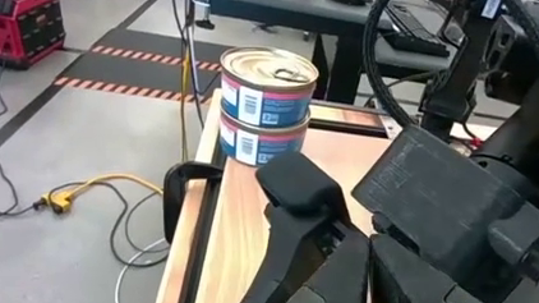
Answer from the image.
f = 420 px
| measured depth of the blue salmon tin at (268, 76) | 34.7 cm. |
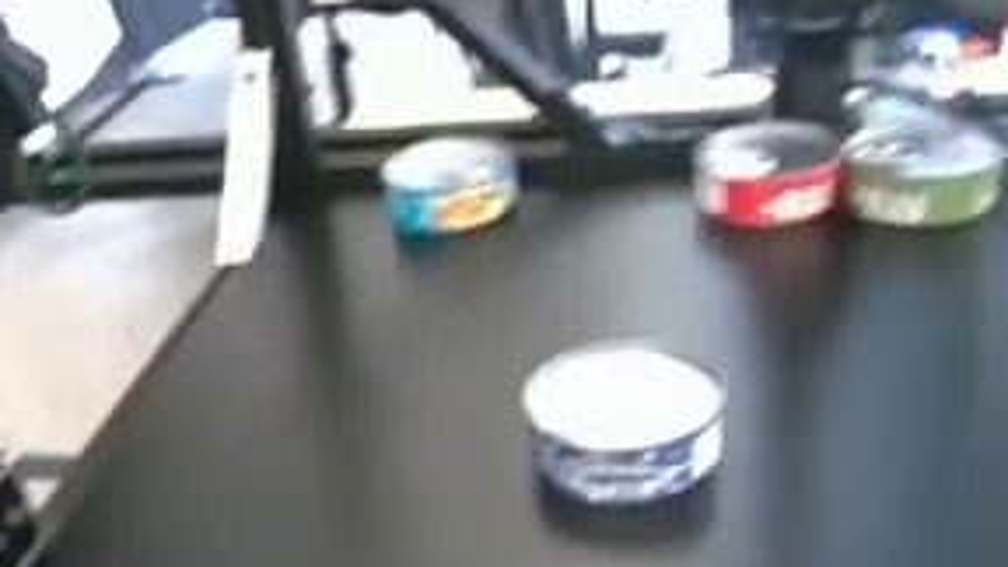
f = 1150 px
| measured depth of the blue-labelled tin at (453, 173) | 71.3 cm. |
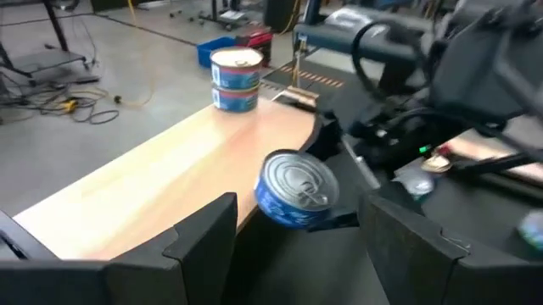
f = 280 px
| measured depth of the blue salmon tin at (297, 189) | 27.5 cm. |
